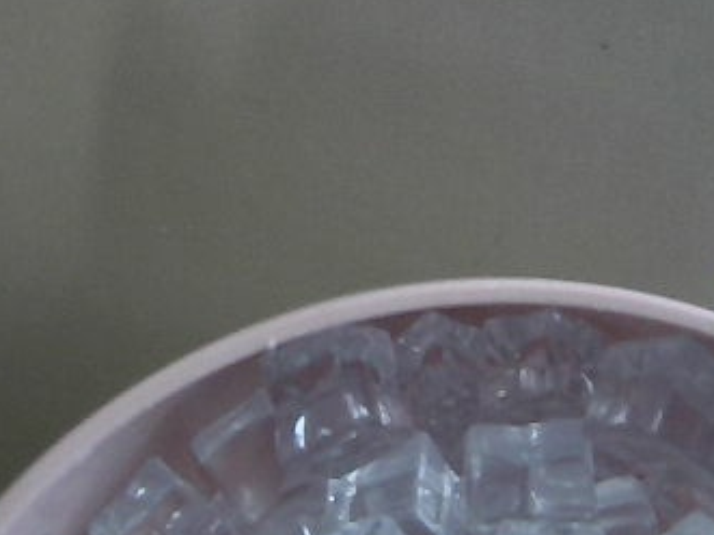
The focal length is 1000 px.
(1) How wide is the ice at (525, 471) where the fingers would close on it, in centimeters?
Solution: Around 1.7 centimeters
